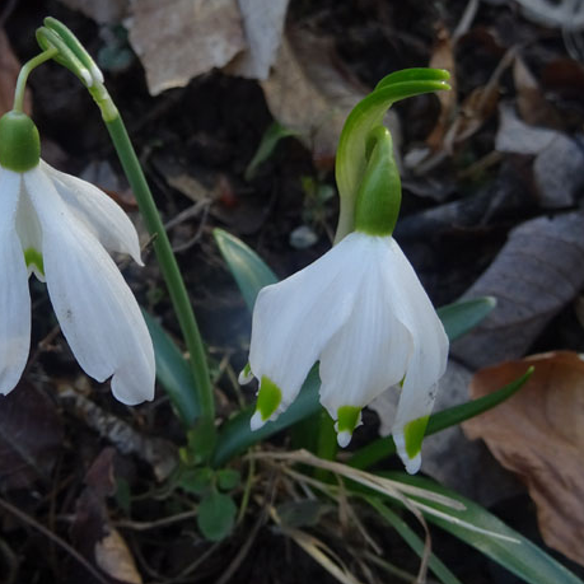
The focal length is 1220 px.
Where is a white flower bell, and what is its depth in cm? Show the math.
Pixel: (354, 325)
Endpoints: (339, 442), (384, 131)
Span in the image = √((384 - 339)² + (442 - 131)²) = 314 px
Physical span ≈ 2.8 cm
Distance from the camera = focal length × physical span / span in the image = 1220 × 2.8 / 314 = 10.9 cm
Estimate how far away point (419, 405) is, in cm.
11.1
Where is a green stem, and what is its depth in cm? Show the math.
Pixel: (166, 266)
Endpoints: (107, 98), (211, 424)
Span in the image = √((211 - 107)² + (424 - 98)²) = 342 px
Physical span ≈ 3.8 cm
Distance from the camera = focal length × physical span / span in the image = 1220 × 3.8 / 342 = 13.6 cm
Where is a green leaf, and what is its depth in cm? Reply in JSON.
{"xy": [507, 549], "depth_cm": 14.4}
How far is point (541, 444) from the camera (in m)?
0.16
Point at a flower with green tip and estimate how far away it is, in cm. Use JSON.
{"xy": [1, 270], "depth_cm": 11.0}
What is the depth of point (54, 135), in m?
0.20
